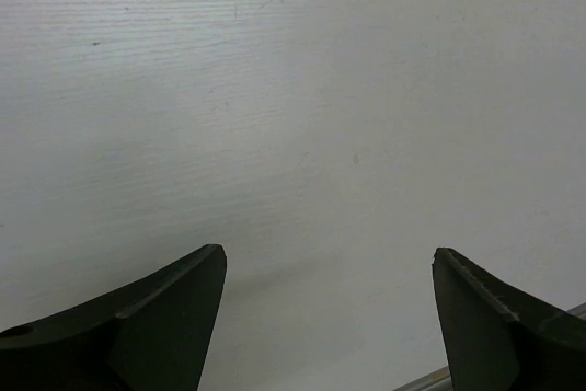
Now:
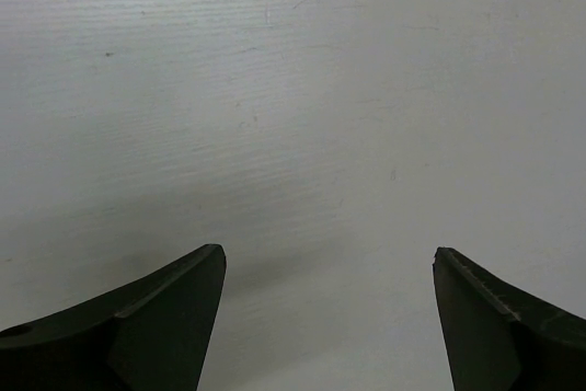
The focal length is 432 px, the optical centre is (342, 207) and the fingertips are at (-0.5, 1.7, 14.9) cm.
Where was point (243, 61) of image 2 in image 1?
[216, 53]
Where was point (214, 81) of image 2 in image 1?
[192, 72]
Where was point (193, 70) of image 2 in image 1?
[171, 60]
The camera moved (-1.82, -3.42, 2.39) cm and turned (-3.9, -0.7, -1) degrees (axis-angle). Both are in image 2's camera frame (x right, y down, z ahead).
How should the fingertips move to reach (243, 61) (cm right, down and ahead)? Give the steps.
Match in image 1: (216, 53)
Lens distortion: small
With the camera's turn undone = (216, 53) rotated by (3.9, 0.7, 1) degrees = (221, 17)
Disparity in y = 17 − 61 = -44 px
Pixels from centre = 17 − 207 = -190 px
Depth = (focal length × move down − pixels from centre × move ahead) ÷ disparity = (432 × (-3.42) − (-190) × 2.39) ÷ (-44) = (-1477.44 − (-454.1)) ÷ (-44) = -1023.34 ÷ (-44) = 23.3 cm
Right of the camera = (x − centre x) × depth ÷ focal length = (243 − 342) × 23.3 ÷ 432 = -5.3 cm
Down from the camera = (y − centre y) × depth ÷ focal length = (61 − 207) × 23.3 ÷ 432 = -7.9 cm
From the fingertips = (right, down, depth) − fingertips = (-5.3, -7.9, 23.3) − (-0.5, 1.7, 14.9) = (-4.8, -9.6, 8.4) cm
Between the fingers? no
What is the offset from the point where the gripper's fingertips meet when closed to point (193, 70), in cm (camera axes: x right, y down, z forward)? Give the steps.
Match in image 1: (171, 60)
Lens distortion: small
With the camera's turn undone = (171, 60) rotated by (3.9, 0.7, 1) degrees = (176, 24)
Disparity in y = 24 − 70 = -46 px
Pixels from centre = 24 − 207 = -183 px
Depth = (focal length × move down − pixels from centre × move ahead) ÷ disparity = (432 × (-3.42) − (-183) × 2.39) ÷ (-46) = (-1477.44 − (-437.37)) ÷ (-46) = -1040.07 ÷ (-46) = 22.6 cm
Right of the camera = (x − centre x) × depth ÷ focal length = (193 − 342) × 22.6 ÷ 432 = -7.8 cm
Down from the camera = (y − centre y) × depth ÷ focal length = (70 − 207) × 22.6 ÷ 432 = -7.2 cm
From the fingertips = (right, down, depth) − fingertips = (-7.8, -7.2, 22.6) − (-0.5, 1.7, 14.9) = (-7.3, -8.9, 7.7) cm
Between the fingers? no
